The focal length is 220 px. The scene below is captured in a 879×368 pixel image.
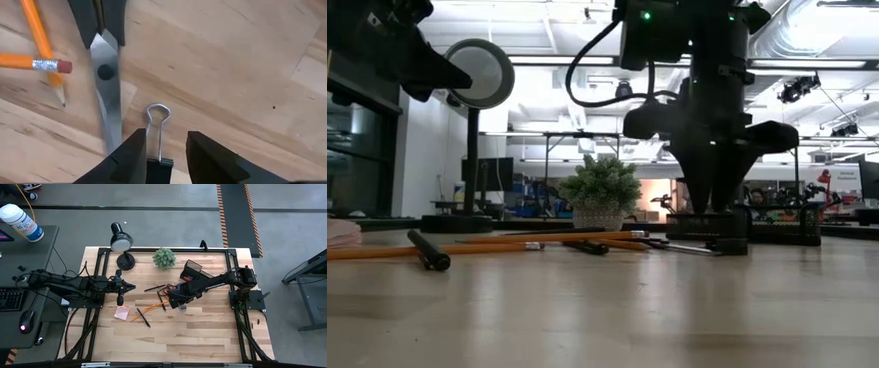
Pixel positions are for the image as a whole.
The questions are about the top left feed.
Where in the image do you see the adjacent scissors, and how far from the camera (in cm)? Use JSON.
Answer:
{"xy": [105, 95], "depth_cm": 13.6}

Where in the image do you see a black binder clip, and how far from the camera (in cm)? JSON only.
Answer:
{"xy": [157, 173], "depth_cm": 14.5}

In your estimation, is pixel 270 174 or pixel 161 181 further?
pixel 161 181

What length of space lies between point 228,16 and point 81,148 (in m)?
0.128

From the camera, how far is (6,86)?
13.4 centimetres

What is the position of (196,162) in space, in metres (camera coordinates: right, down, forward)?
(0.013, 0.028, 0.086)

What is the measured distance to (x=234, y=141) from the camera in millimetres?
152

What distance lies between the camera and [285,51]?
14.0cm

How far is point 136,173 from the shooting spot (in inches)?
2.68

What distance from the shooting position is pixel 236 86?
14.3 cm

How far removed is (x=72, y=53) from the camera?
133 mm

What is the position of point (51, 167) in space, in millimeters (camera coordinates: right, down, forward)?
(-81, 54, 148)

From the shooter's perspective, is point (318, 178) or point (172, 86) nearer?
point (172, 86)

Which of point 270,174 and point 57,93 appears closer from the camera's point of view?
point 270,174

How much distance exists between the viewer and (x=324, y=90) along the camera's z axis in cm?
14.7

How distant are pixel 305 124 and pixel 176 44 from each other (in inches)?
4.09

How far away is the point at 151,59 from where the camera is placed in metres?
0.137

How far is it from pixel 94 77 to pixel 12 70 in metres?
0.054

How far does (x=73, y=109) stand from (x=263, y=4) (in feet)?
0.444
